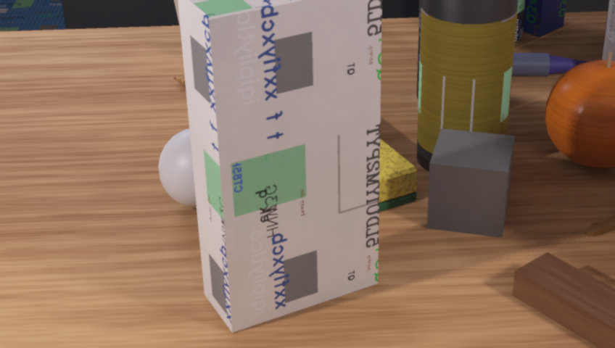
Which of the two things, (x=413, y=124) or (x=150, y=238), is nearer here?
(x=150, y=238)

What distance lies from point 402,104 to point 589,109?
0.17m

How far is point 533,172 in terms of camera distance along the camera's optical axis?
683 millimetres

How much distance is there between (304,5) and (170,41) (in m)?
0.43

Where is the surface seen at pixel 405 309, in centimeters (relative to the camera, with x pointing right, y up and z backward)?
(5.3, -7.4, -56.0)

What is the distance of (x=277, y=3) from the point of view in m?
0.47

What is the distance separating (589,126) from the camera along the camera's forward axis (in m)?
0.65

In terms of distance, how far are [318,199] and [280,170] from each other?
0.102 feet

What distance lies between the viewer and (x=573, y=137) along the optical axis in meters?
0.66

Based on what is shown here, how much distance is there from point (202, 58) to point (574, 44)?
47.8cm

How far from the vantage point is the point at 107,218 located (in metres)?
0.65

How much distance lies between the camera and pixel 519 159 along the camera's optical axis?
70.0 centimetres

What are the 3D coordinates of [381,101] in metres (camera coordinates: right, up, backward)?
(0.056, 0.054, -0.780)

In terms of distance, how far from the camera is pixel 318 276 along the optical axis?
1.823ft

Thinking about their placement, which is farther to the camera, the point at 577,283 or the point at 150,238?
the point at 150,238

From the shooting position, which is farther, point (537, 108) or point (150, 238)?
point (537, 108)

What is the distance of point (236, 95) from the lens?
481mm
